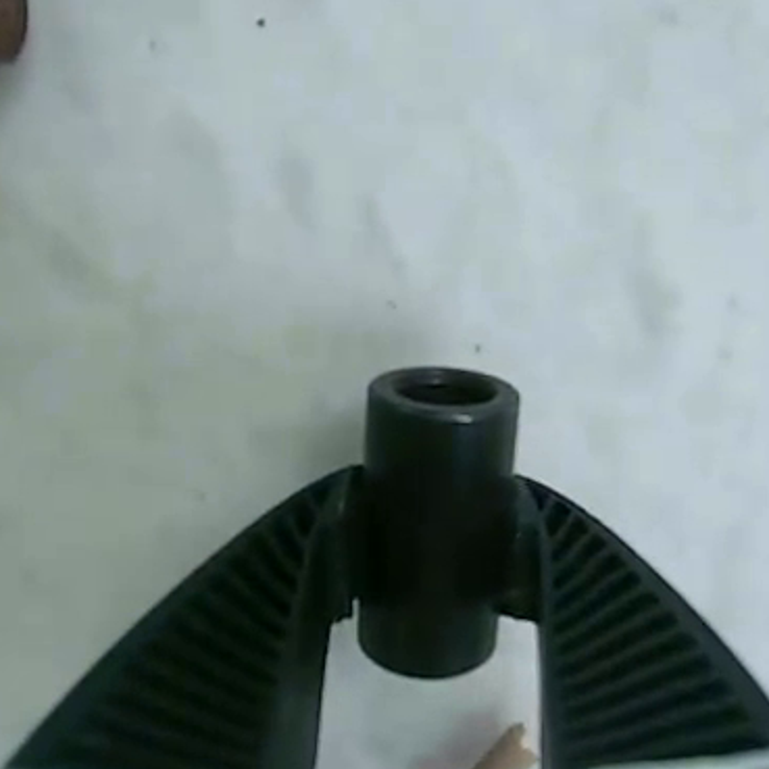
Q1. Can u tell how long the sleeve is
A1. 39 mm

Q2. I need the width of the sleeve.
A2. 20 mm

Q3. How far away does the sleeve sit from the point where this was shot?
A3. 114 mm

